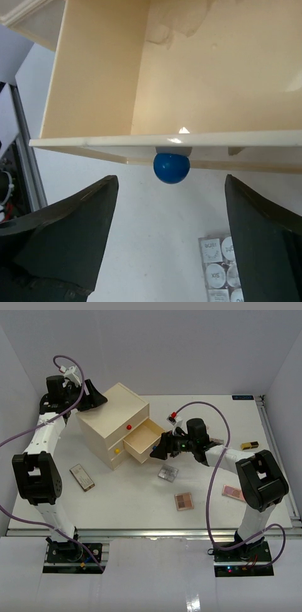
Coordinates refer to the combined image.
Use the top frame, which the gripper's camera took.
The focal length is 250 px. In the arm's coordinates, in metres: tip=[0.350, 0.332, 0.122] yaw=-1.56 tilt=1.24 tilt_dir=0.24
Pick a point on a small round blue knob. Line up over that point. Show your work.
Small round blue knob: pixel (171, 167)
Spot straight below the gripper: (234, 197)
Error right in the image ≈ 0.018 m (measured in the arm's xy plane; from this camera angle, the point appears left of the landing spot)
Error up in the image ≈ 0.003 m
Image right, in the arm's axes = (cos(yaw), sin(yaw)) = (cos(-1.56), sin(-1.56)) = (0.011, -1.000)
Image up, in the arm's axes = (-sin(yaw), cos(yaw)) = (1.000, 0.011)
Move = error right · image right + error up · image up = 0.018 · (0.011, -1.000) + 0.003 · (1.000, 0.011) = (0.003, -0.018) m
Goal = tip + move = (0.350, 0.332) + (0.003, -0.018) = (0.353, 0.314) m
Distance to move = √(0.003² + (-0.018)²) = 0.018 m
Already lined up (within 0.02 m)? 0.018 < 0.02, so yes
